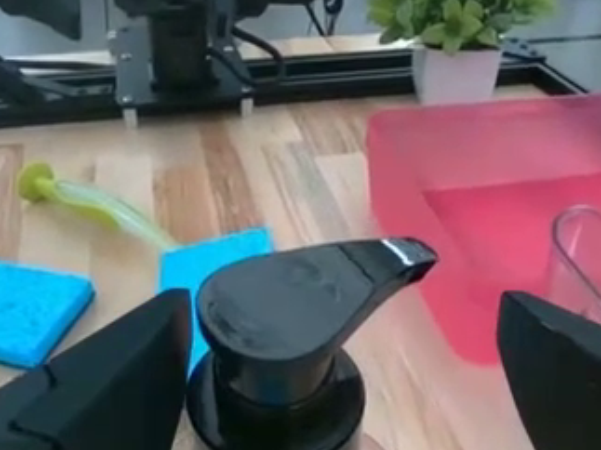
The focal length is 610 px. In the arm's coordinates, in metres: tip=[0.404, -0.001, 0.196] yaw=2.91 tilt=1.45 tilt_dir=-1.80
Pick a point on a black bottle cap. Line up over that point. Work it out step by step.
Black bottle cap: at (278, 395)
Spot straight below the gripper: (344, 316)
Offset right in the image ≈ -0.012 m
Offset up in the image ≈ -0.023 m
Image right, in the arm's axes = (cos(yaw), sin(yaw)) = (cos(2.91), sin(2.91)) = (-0.973, 0.230)
Image up, in the arm's axes = (-sin(yaw), cos(yaw)) = (-0.230, -0.973)
Move = offset right × image right + offset up × image up = -0.012 × (-0.973, 0.230) + (-0.023) × (-0.230, -0.973) = (0.017, 0.020) m
Goal = tip + move = (0.404, -0.001) + (0.017, 0.020) = (0.421, 0.019) m
Length of the move = √(0.017² + 0.020²) = 0.026 m
Already lined up (within 0.02 m)? 0.026 ≥ 0.02, so no
